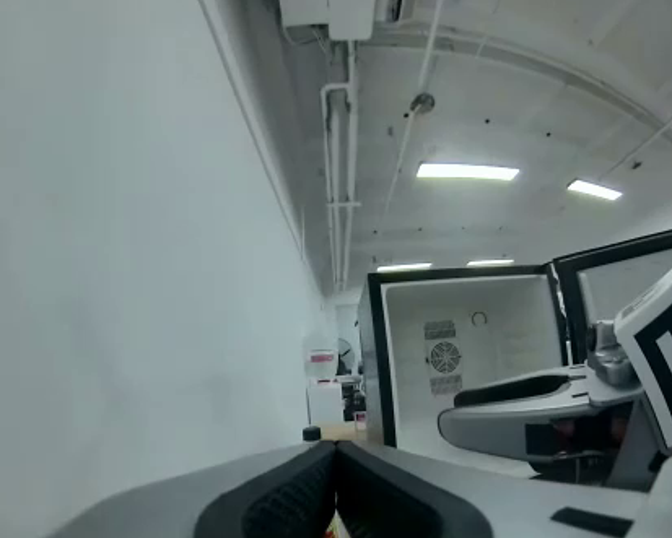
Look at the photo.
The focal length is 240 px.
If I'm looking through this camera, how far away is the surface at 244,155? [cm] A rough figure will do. The surface at 244,155 sits about 104 cm away.
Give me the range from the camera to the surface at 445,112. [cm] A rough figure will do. 255 cm.
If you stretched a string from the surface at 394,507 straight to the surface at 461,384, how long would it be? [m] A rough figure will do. It's about 0.65 m.
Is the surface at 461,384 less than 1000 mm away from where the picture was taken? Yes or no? yes
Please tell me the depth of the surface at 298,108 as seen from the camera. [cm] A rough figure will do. Depth: 230 cm.
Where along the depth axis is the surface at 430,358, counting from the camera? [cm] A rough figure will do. Roughly 59 cm from the viewpoint.
